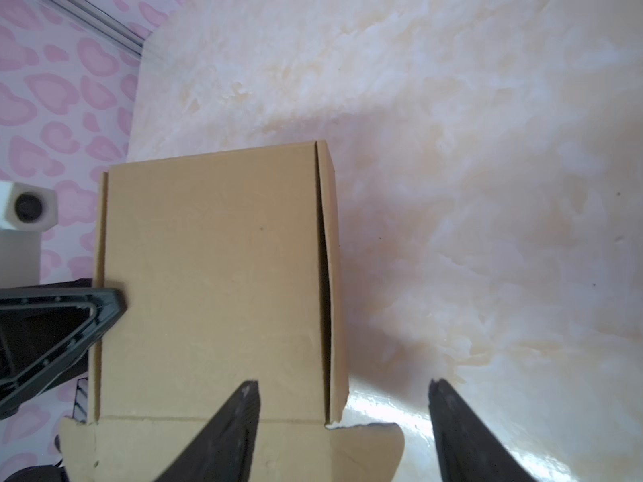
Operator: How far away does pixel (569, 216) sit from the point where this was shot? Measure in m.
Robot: 0.148
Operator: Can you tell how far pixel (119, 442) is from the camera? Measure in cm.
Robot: 17.4
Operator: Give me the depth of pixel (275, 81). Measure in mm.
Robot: 335
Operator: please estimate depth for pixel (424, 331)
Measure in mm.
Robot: 192
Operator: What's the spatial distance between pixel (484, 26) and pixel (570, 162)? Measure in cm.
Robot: 11.5
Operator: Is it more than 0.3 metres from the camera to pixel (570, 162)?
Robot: no
